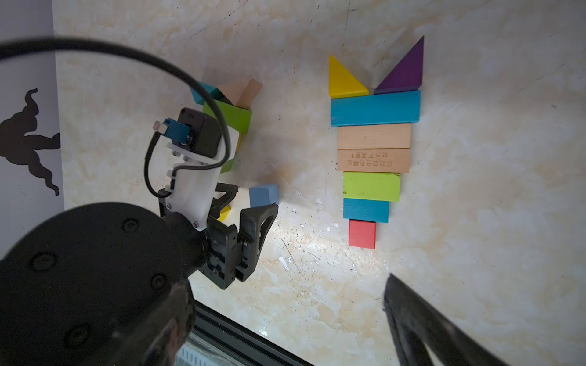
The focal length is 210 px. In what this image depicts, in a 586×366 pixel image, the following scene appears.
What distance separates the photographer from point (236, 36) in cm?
29.2

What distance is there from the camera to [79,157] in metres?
0.472

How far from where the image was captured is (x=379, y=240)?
25.3 cm

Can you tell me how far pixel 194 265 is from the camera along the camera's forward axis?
18.4 cm

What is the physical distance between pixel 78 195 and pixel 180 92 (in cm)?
39.6

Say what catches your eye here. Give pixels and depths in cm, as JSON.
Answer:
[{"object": "yellow wedge", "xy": [344, 79], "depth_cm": 22.0}, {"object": "green bar", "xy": [371, 187], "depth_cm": 23.5}, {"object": "purple wedge", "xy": [404, 69], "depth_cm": 19.9}, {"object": "teal bar", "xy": [375, 108], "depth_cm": 22.4}, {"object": "short teal block", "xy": [366, 209], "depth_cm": 24.2}, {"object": "red cube", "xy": [362, 233], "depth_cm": 24.5}]

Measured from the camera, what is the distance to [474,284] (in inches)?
8.76

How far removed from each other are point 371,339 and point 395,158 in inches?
8.84

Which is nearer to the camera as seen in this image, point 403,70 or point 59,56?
point 403,70

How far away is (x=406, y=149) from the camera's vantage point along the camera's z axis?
0.219 m

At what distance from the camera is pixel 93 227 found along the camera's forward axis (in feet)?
0.290

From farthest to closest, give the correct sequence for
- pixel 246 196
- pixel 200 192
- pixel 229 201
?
pixel 246 196, pixel 229 201, pixel 200 192

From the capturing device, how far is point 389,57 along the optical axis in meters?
0.227

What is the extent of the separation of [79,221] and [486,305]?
1.145 feet

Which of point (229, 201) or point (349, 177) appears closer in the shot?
point (349, 177)

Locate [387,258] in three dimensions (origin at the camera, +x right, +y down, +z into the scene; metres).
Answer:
(0.123, 0.093, 0.252)

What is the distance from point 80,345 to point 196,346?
413 millimetres

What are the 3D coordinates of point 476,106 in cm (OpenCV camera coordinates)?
(19.0, -6.6, 20.5)
